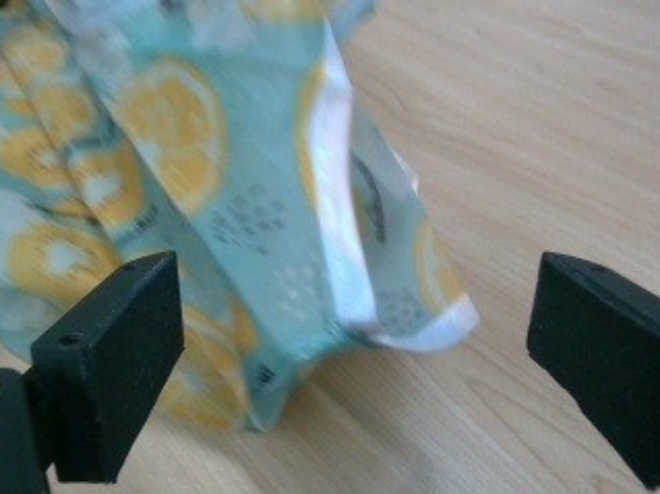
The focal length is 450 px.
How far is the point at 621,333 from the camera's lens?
0.246ft

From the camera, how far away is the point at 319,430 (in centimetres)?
16.4

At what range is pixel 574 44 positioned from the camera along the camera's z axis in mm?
320

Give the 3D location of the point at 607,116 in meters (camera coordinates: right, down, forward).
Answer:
(0.165, -0.078, 0.272)

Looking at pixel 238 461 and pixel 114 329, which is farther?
pixel 238 461

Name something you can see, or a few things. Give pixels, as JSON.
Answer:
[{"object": "cloth", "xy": [189, 153]}]

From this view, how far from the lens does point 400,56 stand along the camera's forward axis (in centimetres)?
31.1

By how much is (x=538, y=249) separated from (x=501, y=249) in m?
0.017

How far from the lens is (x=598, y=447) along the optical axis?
0.530 ft

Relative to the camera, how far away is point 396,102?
0.281m

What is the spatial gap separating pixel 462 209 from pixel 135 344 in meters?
0.185

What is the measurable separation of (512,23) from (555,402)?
28.4cm

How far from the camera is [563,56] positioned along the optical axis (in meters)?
0.310

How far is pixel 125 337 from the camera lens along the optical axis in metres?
0.072

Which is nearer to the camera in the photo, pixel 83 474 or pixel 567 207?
pixel 83 474

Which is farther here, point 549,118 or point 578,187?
point 549,118

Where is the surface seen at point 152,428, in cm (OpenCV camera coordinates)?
(-6.6, 6.7, 16.4)
